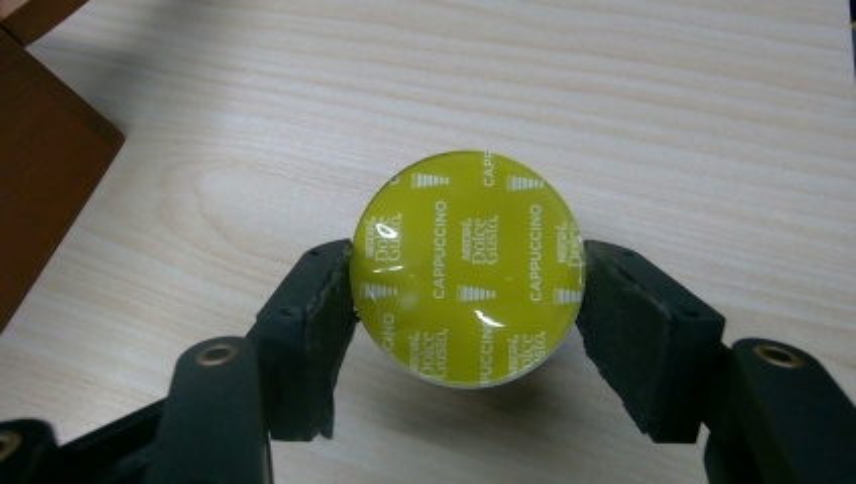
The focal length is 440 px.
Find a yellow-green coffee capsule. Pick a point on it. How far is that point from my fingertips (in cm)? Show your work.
Where the fingertips would meet: at (461, 267), depth ≈ 11.2 cm
Yellow-green coffee capsule: at (467, 271), depth ≈ 8.5 cm
Ahead = object depth − fingertip depth = 8.5 − 11.2 = -2.7 cm
Right of the fingertips ≈ -0.1 cm
Down from the fingertips ≈ -0.1 cm
Distance = √(ahead² + right² + down²) = √((-2.7)² + (-0.1)² + (-0.1)²) = 2.7 cm
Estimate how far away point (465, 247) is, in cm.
8.6
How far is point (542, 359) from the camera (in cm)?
8.3
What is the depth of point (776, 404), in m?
0.053
